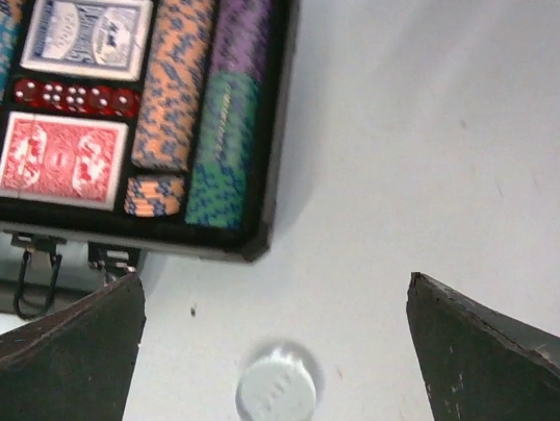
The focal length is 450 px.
**Question:** I'd like to know the width of the red-backed rectangular card deck seen at column 59, row 168. Measure in m. Digits only.
**Answer:** 0.064

**Question:** longest dimension the red-backed rectangular card deck seen at column 59, row 168
Measure in m. Digits only.
**Answer:** 0.089

**Question:** Tell me the distance between the camera and the red-backed rectangular card deck seen at column 59, row 168. Measure in m. Digits only.
**Answer:** 0.323

